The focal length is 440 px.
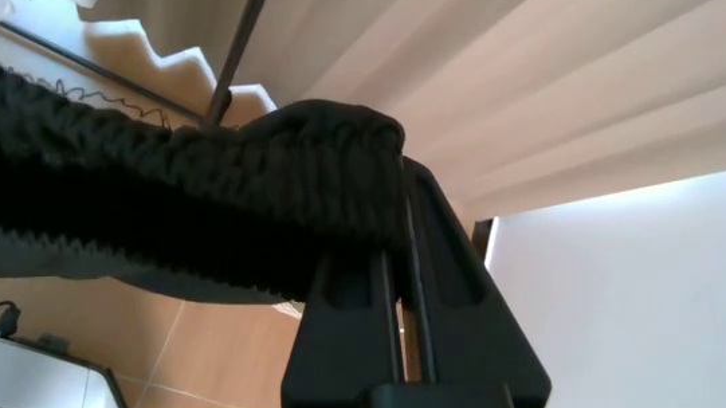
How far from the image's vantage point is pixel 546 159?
45.63 inches

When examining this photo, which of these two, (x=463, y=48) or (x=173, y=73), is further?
(x=173, y=73)

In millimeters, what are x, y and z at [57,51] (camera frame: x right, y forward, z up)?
(-791, 1084, 394)

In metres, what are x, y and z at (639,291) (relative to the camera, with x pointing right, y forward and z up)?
(0.619, 0.992, -0.197)

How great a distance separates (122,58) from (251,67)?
35.6 centimetres

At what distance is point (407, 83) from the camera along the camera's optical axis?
997 mm

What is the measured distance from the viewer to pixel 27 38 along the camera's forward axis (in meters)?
1.054

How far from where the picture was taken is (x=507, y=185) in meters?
1.365

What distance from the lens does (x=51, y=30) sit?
3.581 ft

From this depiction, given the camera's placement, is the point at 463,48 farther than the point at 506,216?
No

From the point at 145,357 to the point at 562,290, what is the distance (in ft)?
3.497

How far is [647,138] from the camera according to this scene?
96.9 cm

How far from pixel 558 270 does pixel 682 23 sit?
70.5cm

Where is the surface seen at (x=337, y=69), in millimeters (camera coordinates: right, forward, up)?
(-61, 1022, 319)

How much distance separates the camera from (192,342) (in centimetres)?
110.2

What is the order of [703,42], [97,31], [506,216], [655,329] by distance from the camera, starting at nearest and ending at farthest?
[703,42] → [655,329] → [97,31] → [506,216]

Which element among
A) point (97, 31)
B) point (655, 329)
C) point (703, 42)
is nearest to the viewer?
point (703, 42)

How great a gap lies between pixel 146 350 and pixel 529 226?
1121 millimetres

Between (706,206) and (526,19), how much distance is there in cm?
59.4

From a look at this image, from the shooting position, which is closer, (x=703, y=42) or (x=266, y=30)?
(x=703, y=42)

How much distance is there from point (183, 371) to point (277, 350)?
0.807 feet

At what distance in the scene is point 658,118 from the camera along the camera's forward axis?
2.947ft

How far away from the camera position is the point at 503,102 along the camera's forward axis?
3.205 feet
